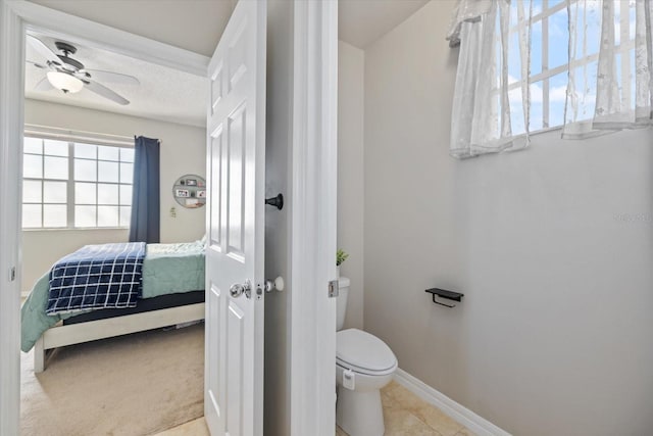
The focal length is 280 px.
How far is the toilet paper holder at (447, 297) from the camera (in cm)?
161.0
